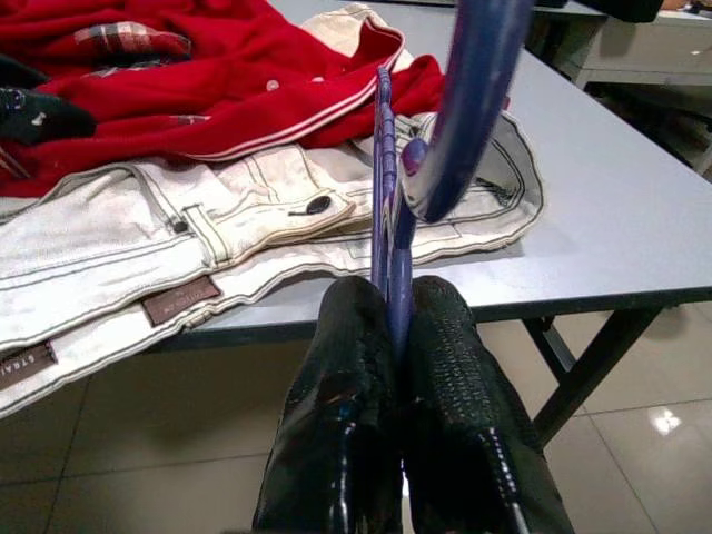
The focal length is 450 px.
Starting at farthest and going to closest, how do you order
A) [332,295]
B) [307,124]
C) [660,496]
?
1. [660,496]
2. [307,124]
3. [332,295]

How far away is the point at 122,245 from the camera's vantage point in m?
0.237

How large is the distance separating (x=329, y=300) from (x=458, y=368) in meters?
0.028

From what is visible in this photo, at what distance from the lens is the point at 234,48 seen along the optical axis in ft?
1.252

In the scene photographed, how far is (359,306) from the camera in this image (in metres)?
0.077

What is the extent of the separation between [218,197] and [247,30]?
0.710ft

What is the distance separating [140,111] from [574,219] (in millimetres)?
326

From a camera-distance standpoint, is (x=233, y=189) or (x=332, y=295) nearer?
(x=332, y=295)

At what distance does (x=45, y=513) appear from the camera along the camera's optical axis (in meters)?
0.780

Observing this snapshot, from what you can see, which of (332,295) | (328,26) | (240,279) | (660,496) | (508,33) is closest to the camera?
(508,33)

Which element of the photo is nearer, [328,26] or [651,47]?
[328,26]

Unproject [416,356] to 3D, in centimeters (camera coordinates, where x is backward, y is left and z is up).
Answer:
(-6.9, -0.9, -1.4)

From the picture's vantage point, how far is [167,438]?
2.877 feet

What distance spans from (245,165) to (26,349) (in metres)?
0.163

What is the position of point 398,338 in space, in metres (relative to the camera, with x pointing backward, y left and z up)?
(-0.076, -0.007, -0.013)

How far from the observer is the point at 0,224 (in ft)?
0.767

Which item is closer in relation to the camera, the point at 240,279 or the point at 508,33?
the point at 508,33

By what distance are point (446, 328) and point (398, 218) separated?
0.77 inches

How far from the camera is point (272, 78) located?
0.384 meters

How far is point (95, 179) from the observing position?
0.266 m

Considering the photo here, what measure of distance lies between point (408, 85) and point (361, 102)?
1.43 inches

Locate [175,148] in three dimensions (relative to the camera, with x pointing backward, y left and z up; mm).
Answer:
(-280, 113, 71)

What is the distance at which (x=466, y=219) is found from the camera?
301mm
